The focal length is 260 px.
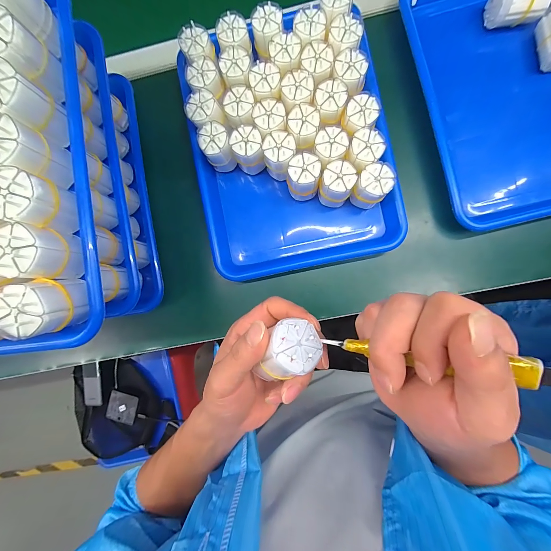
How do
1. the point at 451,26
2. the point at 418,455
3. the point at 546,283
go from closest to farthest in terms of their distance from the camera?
the point at 418,455
the point at 451,26
the point at 546,283

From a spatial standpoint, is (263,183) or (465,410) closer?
(465,410)

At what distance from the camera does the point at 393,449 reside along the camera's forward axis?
0.944 feet

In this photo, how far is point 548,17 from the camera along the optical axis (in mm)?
315

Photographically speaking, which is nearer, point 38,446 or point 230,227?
point 230,227

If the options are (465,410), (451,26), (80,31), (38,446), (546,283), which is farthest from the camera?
(38,446)

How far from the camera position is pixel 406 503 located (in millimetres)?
219

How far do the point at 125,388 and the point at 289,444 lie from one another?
2.037 feet

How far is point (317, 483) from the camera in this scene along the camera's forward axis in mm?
253

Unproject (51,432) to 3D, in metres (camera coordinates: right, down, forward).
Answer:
(-1.287, 0.899, 1.509)

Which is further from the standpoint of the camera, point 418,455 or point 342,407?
point 342,407

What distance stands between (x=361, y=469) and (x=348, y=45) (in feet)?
1.535

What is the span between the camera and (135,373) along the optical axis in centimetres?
73.2

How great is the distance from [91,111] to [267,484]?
42.9cm

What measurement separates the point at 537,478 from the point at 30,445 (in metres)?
2.153

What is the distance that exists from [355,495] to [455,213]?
325mm

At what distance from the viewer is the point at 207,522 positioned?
7.72 inches

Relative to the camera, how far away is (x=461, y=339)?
117 millimetres

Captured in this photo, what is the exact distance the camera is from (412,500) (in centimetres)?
21.8

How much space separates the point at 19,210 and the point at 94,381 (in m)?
0.653

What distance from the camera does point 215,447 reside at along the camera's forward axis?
0.261 meters

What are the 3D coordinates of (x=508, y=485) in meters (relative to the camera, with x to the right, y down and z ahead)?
(0.219, 0.197, 0.247)

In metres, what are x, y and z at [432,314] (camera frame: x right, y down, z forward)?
(0.081, 0.020, 0.135)
